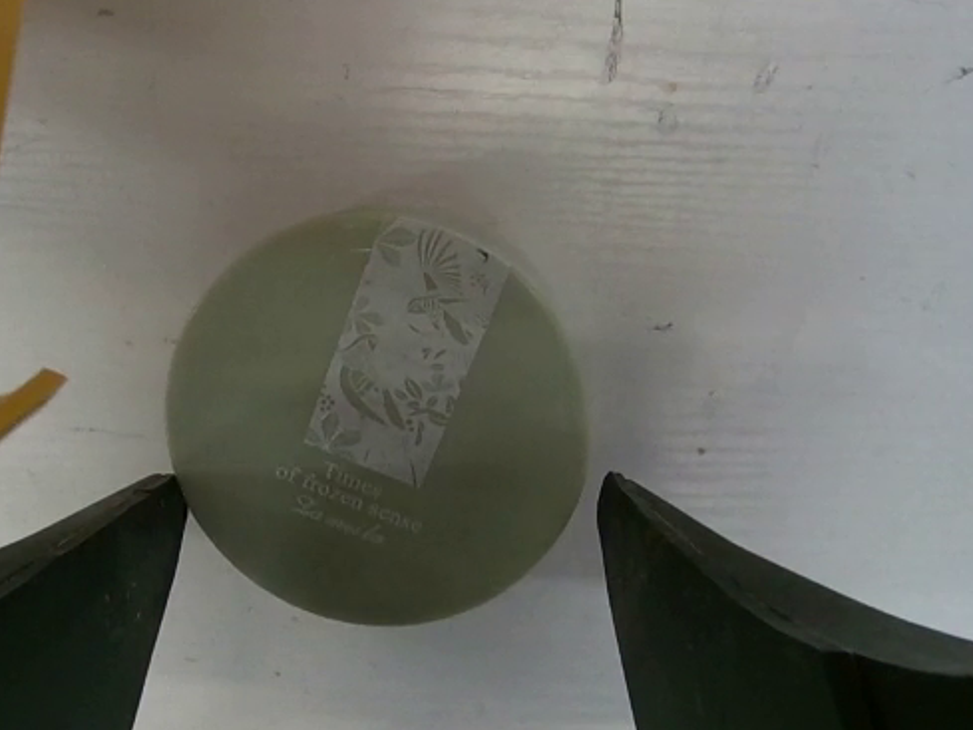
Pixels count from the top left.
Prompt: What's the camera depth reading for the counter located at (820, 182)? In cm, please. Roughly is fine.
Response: About 14 cm from the camera.

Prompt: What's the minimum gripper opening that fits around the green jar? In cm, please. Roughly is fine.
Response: I'd put it at 7 cm.

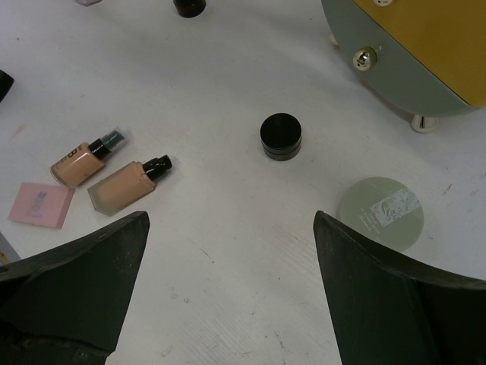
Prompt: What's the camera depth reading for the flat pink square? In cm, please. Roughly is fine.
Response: About 37 cm from the camera.

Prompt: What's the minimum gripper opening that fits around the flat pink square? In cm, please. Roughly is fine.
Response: I'd put it at 5 cm.

